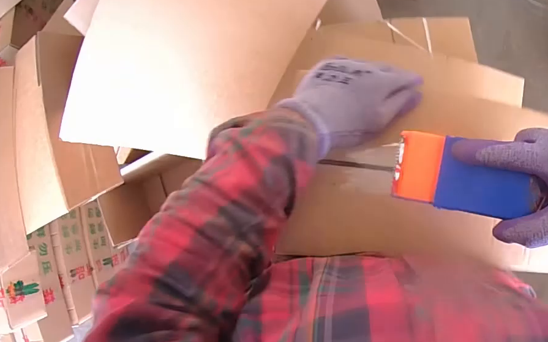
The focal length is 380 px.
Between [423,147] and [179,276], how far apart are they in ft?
0.688

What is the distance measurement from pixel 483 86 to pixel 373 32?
0.251 m

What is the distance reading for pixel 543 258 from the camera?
344 mm

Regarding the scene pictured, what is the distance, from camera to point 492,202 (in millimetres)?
250

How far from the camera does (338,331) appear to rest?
0.572ft

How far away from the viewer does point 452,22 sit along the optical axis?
2.362 feet

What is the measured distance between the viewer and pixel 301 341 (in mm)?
180

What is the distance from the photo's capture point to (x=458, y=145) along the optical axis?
26.6 centimetres

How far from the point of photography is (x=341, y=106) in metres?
0.309

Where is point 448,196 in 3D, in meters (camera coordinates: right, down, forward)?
(0.136, 0.018, 0.272)

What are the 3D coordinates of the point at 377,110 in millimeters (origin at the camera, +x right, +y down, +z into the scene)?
(88, -55, 322)

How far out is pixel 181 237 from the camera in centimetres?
25.1

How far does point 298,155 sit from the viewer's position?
11.28 inches

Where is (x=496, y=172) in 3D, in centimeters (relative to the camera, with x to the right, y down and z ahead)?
(16.6, -0.3, 24.9)
